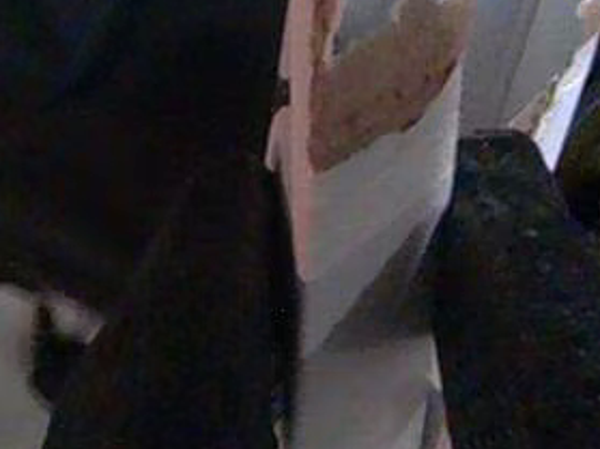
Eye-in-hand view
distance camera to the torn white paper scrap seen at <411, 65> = 0.069 meters
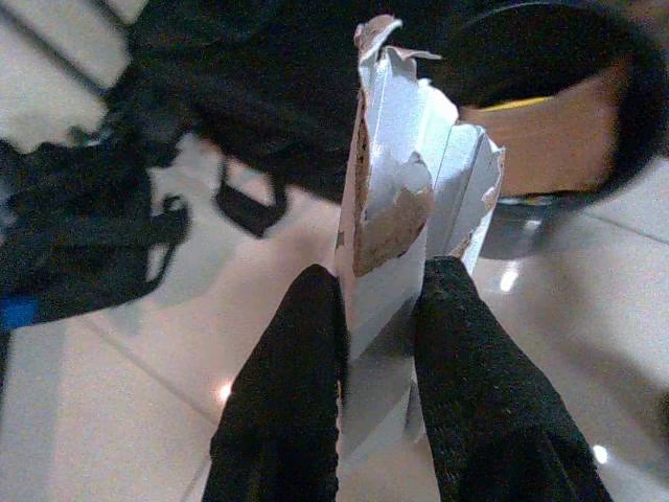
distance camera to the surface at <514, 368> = 0.063 meters
